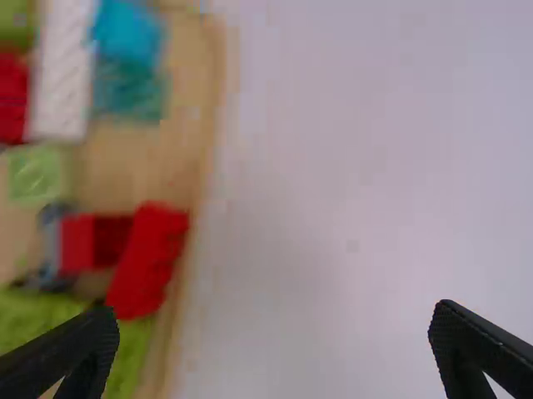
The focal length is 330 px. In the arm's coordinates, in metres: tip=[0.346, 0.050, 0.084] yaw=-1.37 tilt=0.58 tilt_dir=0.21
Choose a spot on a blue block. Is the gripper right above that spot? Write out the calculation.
Blue block: pixel (127, 34)
Where the gripper would land: (276, 277)
Offset right in the picture ≈ -0.090 m
Offset up in the picture ≈ 0.150 m
Picture right, in the arm's axes = (cos(yaw), sin(yaw)) = (cos(-1.37), sin(-1.37)) = (0.199, -0.980)
Picture up, in the arm's axes = (-sin(yaw), cos(yaw)) = (0.980, 0.199)
Move = offset right · picture right + offset up · picture up = -0.090 · (0.199, -0.980) + 0.150 · (0.980, 0.199) = (0.129, 0.118) m
Goal = tip + move = (0.346, 0.050) + (0.129, 0.118) = (0.475, 0.168) m
Distance to move = √(0.129² + 0.118²) = 0.175 m
Lined up (within 0.02 m)? 0.175 ≥ 0.02, so no
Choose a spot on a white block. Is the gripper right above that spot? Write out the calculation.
White block: pixel (62, 70)
Where the gripper would land: (276, 277)
Offset right in the picture ≈ -0.132 m
Offset up in the picture ≈ 0.130 m
Picture right, in the arm's axes = (cos(yaw), sin(yaw)) = (cos(-1.37), sin(-1.37)) = (0.199, -0.980)
Picture up, in the arm's axes = (-sin(yaw), cos(yaw)) = (0.980, 0.199)
Move = offset right · picture right + offset up · picture up = -0.132 · (0.199, -0.980) + 0.130 · (0.980, 0.199) = (0.101, 0.155) m
Goal = tip + move = (0.346, 0.050) + (0.101, 0.155) = (0.447, 0.205) m
Distance to move = √(0.101² + 0.155²) = 0.185 m
Lined up (within 0.02 m)? 0.185 ≥ 0.02, so no
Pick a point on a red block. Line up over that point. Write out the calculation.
Red block: pixel (147, 262)
Where the gripper would land: (276, 277)
Offset right in the picture ≈ -0.071 m
Offset up in the picture ≈ 0.012 m
Picture right, in the arm's axes = (cos(yaw), sin(yaw)) = (cos(-1.37), sin(-1.37)) = (0.199, -0.980)
Picture up, in the arm's axes = (-sin(yaw), cos(yaw)) = (0.980, 0.199)
Move = offset right · picture right + offset up · picture up = -0.071 · (0.199, -0.980) + 0.012 · (0.980, 0.199) = (-0.002, 0.072) m
Goal = tip + move = (0.346, 0.050) + (-0.002, 0.072) = (0.344, 0.122) m
Distance to move = √((-0.002)² + 0.072²) = 0.072 m
Lined up before moving (within 0.02 m)? 0.072 ≥ 0.02, so no
